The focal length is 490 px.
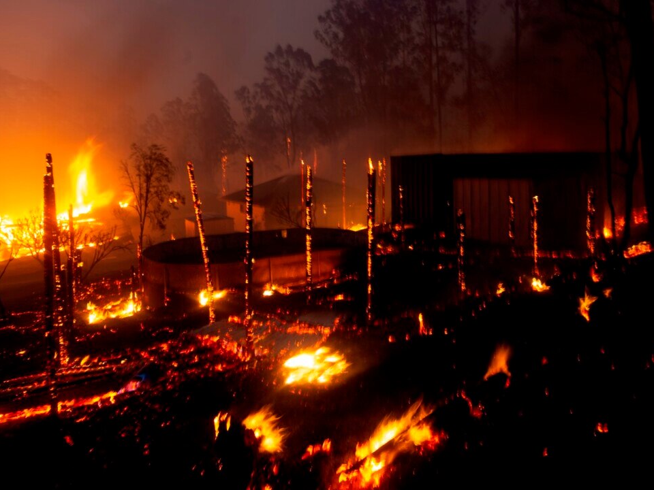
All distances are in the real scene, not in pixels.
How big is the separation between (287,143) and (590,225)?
42760mm

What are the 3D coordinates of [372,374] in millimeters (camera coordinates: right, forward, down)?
(639, 6857, 1818)

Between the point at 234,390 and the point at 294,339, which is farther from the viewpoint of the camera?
the point at 294,339

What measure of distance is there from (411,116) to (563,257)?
102 feet

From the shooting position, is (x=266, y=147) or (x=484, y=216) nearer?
(x=484, y=216)

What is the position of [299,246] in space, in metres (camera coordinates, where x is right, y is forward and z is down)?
(-1.04, 18.19, 0.06)

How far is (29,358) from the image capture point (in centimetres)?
926

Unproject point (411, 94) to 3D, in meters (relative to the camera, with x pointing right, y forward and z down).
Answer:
(7.23, 42.44, -13.04)

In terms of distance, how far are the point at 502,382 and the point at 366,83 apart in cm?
4297

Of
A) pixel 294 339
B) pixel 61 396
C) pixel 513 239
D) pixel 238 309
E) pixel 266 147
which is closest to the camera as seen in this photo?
pixel 61 396

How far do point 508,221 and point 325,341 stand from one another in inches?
350

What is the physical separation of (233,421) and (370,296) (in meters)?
6.58

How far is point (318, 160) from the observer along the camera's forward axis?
51.4 meters

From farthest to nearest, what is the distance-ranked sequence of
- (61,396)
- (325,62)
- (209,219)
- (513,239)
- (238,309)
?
(325,62) → (209,219) → (513,239) → (238,309) → (61,396)

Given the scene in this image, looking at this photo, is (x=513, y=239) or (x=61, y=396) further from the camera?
(x=513, y=239)

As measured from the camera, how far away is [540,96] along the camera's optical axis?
35.6m

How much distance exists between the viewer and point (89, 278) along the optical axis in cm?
2104

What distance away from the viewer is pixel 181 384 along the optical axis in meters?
7.40

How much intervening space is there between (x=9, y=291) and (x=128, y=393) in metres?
17.2

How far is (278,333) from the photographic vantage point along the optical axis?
10150mm

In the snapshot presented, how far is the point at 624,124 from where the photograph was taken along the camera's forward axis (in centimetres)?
1176

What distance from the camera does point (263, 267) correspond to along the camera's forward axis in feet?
46.7

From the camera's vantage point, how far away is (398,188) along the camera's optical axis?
1784cm
